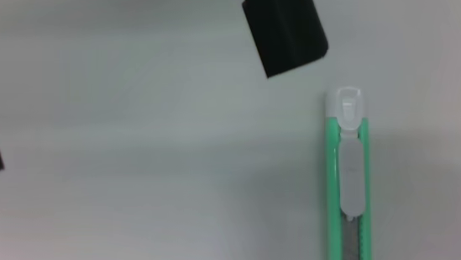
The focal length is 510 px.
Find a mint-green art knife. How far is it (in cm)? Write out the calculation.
Location: (346, 131)
Edge pixels: (327, 189), (369, 189)
Size in the image = 369 - 327 = 42 px
Real size ≈ 1.6 cm
Distance from the camera = focal length × real size / size in the image = 510 × 1.6 / 42 = 19.4 cm
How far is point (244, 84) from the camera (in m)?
0.21
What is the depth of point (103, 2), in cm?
21.3
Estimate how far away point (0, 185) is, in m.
0.20
